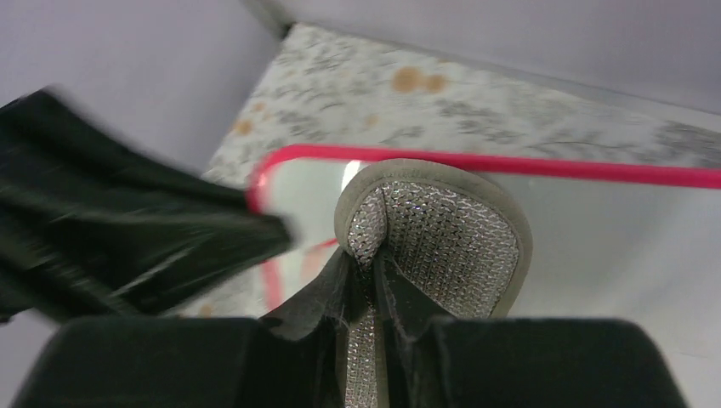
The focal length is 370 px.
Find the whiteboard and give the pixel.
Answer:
(595, 238)

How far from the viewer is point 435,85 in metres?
0.44

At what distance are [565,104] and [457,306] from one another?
31.7 cm

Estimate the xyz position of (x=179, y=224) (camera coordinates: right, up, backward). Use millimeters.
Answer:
(-78, -7, -155)

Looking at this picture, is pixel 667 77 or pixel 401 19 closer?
pixel 667 77

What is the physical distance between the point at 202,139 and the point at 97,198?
50.1cm

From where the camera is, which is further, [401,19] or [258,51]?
[258,51]

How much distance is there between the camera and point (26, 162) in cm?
13.7

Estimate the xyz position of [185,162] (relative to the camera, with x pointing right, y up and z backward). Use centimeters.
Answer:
(-29.3, 7.5, -60.1)

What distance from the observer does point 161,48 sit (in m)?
0.50

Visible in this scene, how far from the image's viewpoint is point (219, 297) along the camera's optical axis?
0.49 meters

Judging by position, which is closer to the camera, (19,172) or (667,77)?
(19,172)

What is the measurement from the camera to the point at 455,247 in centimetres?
13.1

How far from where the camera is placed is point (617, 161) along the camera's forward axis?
13.61 inches

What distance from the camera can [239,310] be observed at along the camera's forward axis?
1.538ft

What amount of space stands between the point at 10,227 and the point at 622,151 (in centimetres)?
42.8

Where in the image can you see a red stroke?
(316,248)

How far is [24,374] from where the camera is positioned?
1.776ft

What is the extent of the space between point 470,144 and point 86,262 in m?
0.35
